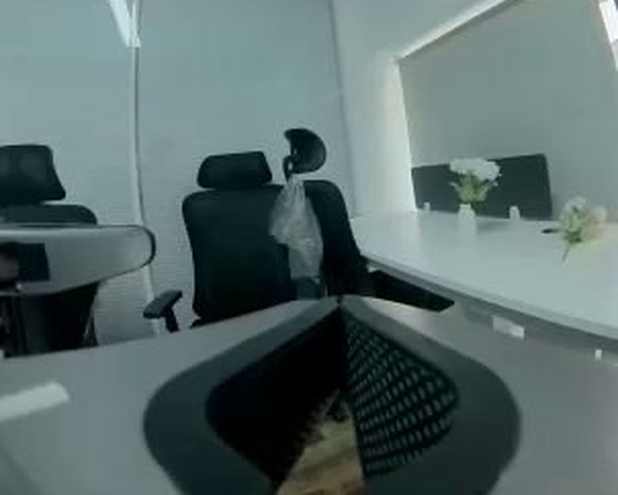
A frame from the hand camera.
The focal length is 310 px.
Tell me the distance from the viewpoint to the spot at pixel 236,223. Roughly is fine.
141 centimetres
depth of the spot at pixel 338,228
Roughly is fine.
109 centimetres
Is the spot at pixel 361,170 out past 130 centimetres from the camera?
yes
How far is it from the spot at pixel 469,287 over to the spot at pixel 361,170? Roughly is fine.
124 centimetres
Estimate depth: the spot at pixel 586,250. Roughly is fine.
63 centimetres
